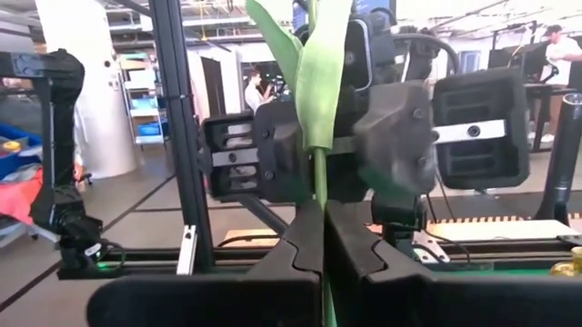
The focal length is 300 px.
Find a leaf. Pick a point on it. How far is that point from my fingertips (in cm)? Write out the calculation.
Where the fingertips would meet: pixel (323, 216), depth ≈ 10.9 cm
Leaf: pixel (285, 46), depth ≈ 11.4 cm
Ahead = object depth − fingertip depth = 11.4 − 10.9 = 0.5 cm
Right of the fingertips ≈ -1.4 cm
Down from the fingertips ≈ -6.5 cm
Straight-line distance = √(ahead² + right² + down²) = √(0.5² + (-1.4)² + (-6.5)²) = 6.7 cm
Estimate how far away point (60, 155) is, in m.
0.502
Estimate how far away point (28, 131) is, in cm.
241.6
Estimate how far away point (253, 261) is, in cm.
57.0
